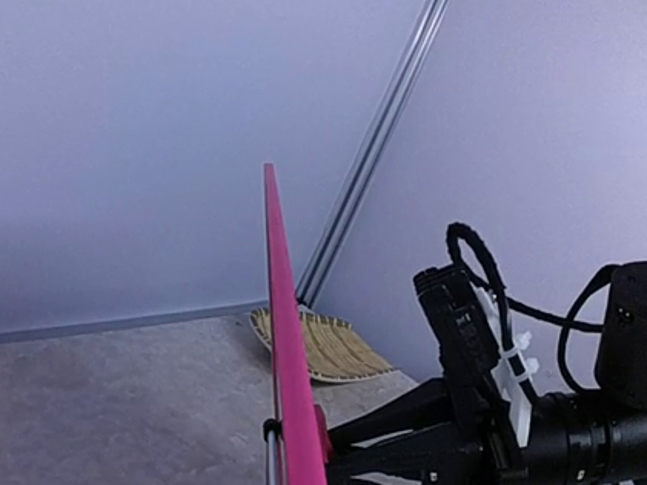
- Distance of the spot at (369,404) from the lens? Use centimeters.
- about 69.3 centimeters
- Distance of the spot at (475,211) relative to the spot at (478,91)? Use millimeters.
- about 200 millimeters
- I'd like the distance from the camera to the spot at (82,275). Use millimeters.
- about 575 millimeters
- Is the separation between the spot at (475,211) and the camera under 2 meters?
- yes
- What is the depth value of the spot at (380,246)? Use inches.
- about 37.9 inches
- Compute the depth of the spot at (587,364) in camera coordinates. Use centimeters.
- about 76.4 centimeters
